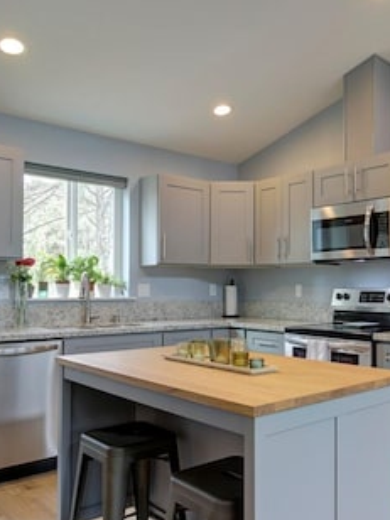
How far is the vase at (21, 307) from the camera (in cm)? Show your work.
Edge pixels: (22, 281), (18, 328)
Physical size ≈ 35.1 cm
Size in pixels = √((22 - 18)² + (328 - 281)²) = 47 px
Focal length ≈ 510 px
Distance from the camera = focal length × physical size / size in pixels = 510 × 35.1 / 47 = 380.9 cm
